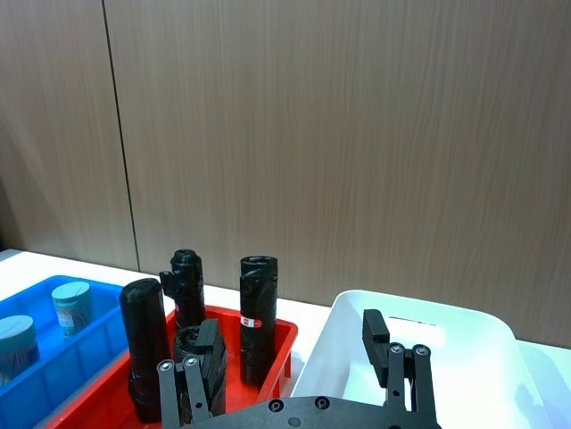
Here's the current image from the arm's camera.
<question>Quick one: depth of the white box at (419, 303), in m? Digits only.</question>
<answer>0.433</answer>
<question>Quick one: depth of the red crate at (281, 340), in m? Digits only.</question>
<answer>0.456</answer>
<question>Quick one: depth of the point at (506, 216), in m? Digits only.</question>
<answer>0.499</answer>
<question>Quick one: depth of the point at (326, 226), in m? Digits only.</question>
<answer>0.589</answer>
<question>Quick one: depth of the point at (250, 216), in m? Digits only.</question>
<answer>0.628</answer>
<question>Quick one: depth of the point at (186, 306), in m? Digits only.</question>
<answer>0.451</answer>
